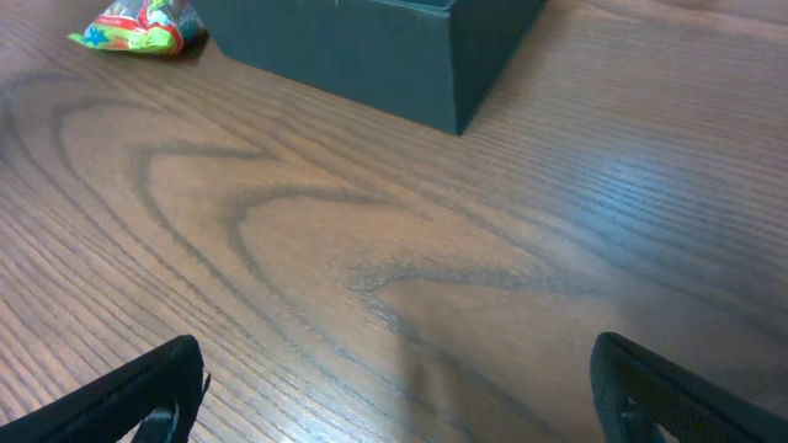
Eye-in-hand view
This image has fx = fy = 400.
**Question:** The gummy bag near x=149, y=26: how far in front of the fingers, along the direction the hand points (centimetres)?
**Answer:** In the pointing direction, the distance still to close between the jaws and the gummy bag near x=149, y=26 is 26.6 cm.

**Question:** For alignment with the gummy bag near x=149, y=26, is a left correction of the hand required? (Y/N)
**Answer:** Y

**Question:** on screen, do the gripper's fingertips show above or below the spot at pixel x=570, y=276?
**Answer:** The gripper's fingertips appear below the spot at pixel x=570, y=276 in the camera image.

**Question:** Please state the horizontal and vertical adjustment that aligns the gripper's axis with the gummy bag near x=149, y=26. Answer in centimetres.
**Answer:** In the end effector's frame, pointing the fingers straight at the gummy bag near x=149, y=26 calls for a shift of 18.8 cm to the left and 8.0 cm up.

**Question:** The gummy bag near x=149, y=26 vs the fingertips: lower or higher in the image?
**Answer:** The gummy bag near x=149, y=26 is higher in the image.

